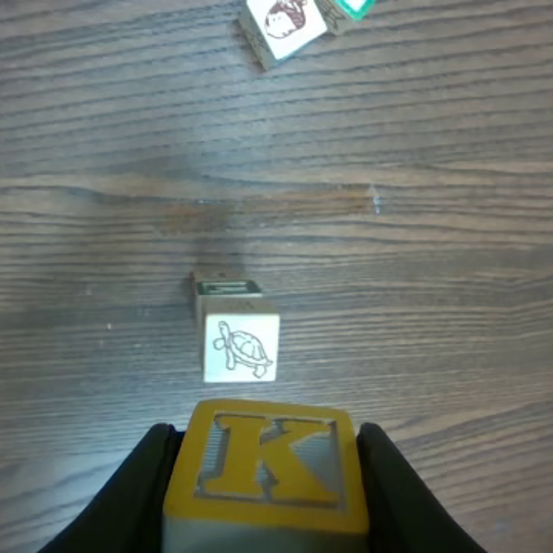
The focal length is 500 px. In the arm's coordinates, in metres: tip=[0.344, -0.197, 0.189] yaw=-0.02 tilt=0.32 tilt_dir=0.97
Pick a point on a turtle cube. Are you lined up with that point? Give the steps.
Turtle cube: pixel (241, 320)
Going straight down, the gripper lands at: (247, 454)
Offset right in the picture ≈ 0.017 m
Offset up in the picture ≈ -0.004 m
Picture right, in the arm's axes = (cos(yaw), sin(yaw)) = (cos(-0.02), sin(-0.02)) = (1.000, -0.020)
Picture up, in the arm's axes = (-sin(yaw), cos(yaw)) = (0.020, 1.000)
Move = offset right × picture right + offset up × picture up = 0.017 × (1.000, -0.020) + (-0.004) × (0.020, 1.000) = (0.017, -0.004) m
Goal = tip + move = (0.344, -0.197) + (0.017, -0.004) = (0.361, -0.201) m
Distance to move = √(0.017² + (-0.004)²) = 0.017 m
Lined up (within 0.02 m)? 0.017 < 0.02, so yes
